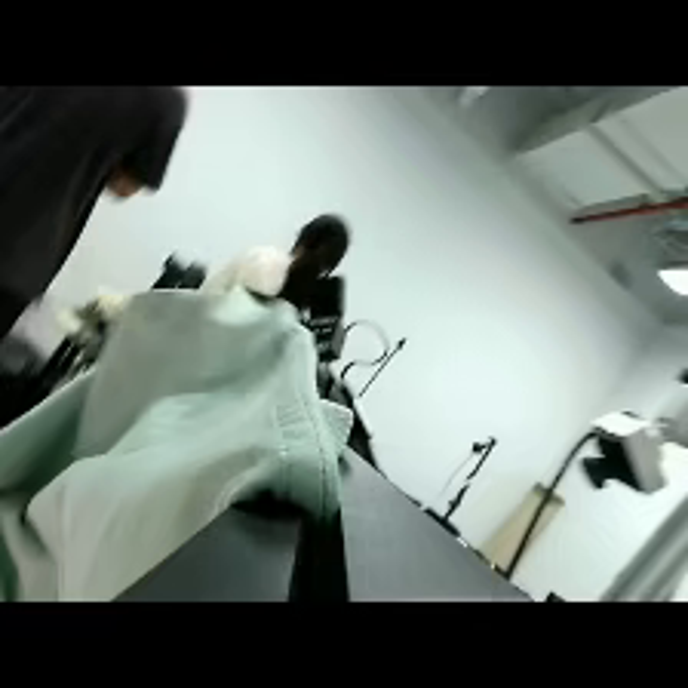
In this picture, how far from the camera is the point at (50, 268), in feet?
6.6
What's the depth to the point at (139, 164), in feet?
6.6
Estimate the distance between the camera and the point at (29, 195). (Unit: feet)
6.2
